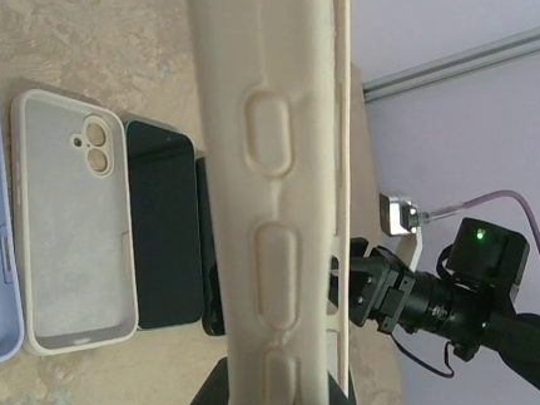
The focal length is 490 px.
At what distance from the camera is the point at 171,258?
35.2 centimetres

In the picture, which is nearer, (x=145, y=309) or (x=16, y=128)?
(x=16, y=128)

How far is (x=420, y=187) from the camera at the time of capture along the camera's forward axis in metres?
0.828

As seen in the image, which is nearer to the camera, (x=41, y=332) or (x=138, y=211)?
(x=41, y=332)

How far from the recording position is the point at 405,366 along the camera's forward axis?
2.601 feet

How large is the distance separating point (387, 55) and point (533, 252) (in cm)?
37.7

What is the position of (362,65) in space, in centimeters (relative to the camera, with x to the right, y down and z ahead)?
(15.5, -22.8, 82.4)

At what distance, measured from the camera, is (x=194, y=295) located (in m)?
0.366

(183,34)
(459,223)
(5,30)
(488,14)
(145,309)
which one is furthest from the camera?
(459,223)

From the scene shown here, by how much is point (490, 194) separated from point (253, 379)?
788mm

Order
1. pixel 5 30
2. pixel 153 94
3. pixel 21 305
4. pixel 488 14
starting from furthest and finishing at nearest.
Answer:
pixel 488 14 > pixel 153 94 > pixel 5 30 > pixel 21 305

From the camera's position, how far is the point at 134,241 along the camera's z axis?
0.327 meters

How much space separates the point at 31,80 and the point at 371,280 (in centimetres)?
31.1

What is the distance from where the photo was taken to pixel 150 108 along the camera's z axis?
376mm

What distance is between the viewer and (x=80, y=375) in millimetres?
281

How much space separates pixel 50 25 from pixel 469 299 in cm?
42.5

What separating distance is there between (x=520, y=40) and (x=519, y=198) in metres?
0.245

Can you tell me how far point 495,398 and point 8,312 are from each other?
71.6cm

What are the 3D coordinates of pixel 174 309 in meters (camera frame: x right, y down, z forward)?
(-0.068, 0.076, 0.346)

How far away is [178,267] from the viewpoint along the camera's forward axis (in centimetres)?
35.7

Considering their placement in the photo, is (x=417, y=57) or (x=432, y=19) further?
(x=417, y=57)

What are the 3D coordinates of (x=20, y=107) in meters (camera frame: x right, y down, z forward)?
(-0.140, -0.053, 0.271)

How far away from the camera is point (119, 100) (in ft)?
1.145
